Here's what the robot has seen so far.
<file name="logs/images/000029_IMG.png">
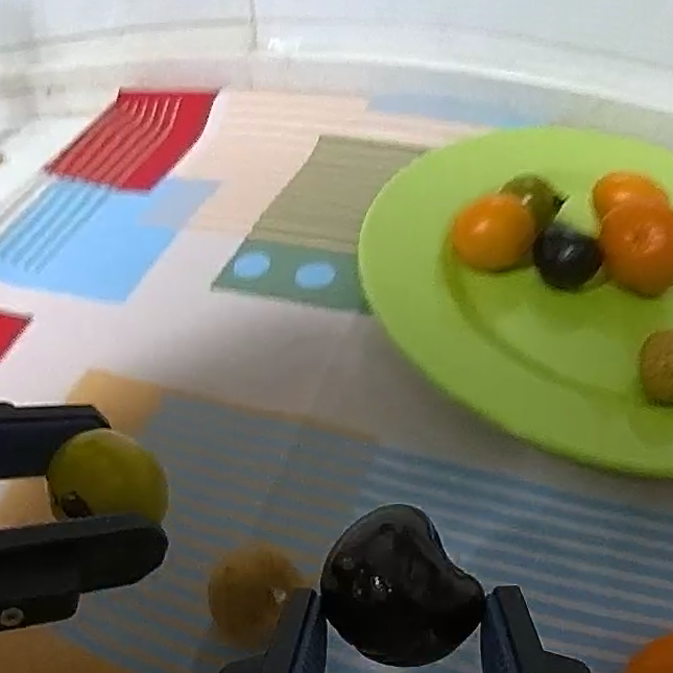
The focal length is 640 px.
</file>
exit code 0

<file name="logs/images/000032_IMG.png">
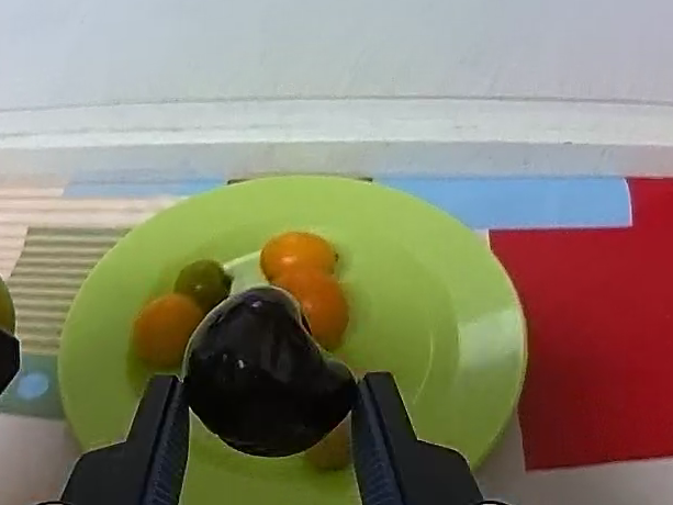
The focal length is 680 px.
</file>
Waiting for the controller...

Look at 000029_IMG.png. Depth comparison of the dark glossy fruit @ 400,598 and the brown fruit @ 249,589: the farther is the brown fruit.
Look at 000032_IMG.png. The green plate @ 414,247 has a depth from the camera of 35 centimeters.
